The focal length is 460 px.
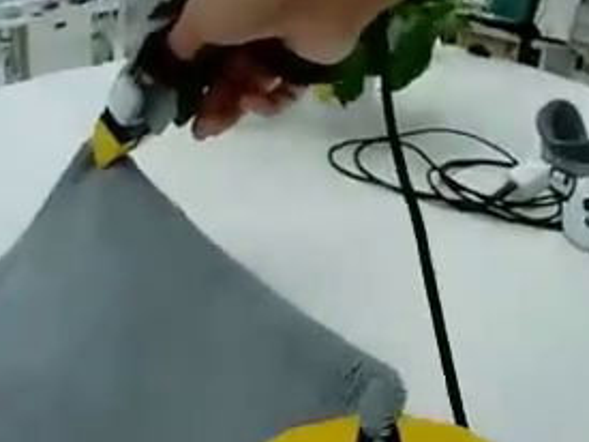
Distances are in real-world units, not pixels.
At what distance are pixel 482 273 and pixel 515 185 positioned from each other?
0.159 metres

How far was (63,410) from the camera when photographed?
21.7cm

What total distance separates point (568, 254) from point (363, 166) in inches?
10.44

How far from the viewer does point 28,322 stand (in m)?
0.263

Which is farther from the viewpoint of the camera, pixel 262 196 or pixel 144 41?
pixel 262 196

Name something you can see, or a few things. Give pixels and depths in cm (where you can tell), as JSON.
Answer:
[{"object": "grey towel", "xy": [69, 376], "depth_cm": 23.3}, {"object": "black cable", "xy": [433, 172]}, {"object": "white table", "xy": [583, 333], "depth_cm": 30.1}]

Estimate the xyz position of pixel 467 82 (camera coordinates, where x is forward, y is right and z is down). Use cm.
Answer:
(105.0, 42.6, -35.2)

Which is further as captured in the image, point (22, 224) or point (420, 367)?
point (22, 224)

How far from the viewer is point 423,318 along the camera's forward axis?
0.322 m

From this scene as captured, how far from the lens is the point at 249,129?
63.8cm

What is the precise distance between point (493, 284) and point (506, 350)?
0.080 meters

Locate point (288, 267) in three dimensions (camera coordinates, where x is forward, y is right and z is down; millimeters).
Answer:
(372, -6, 37)

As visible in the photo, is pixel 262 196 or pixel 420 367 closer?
pixel 420 367

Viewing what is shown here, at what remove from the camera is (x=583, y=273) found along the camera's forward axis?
0.370 meters

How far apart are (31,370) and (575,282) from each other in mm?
442

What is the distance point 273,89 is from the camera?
0.884 ft

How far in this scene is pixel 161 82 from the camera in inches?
10.29

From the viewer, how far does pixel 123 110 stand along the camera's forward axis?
26.6 cm
